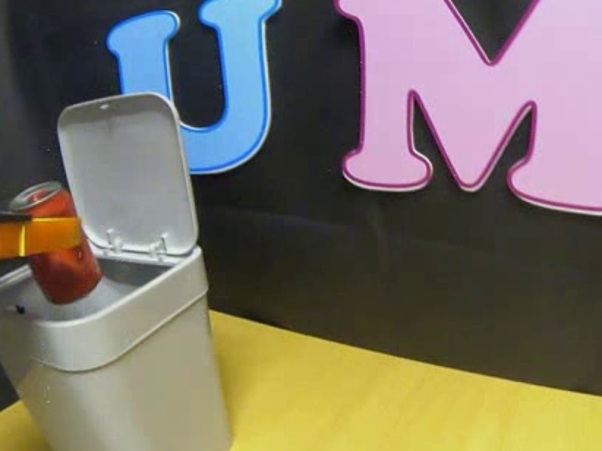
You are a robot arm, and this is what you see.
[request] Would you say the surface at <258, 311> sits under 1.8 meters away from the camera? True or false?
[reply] True
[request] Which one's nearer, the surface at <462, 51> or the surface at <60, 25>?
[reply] surface at <462, 51>
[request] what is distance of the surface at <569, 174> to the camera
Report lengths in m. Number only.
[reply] 0.454
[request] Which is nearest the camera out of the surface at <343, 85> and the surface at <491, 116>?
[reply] surface at <491, 116>
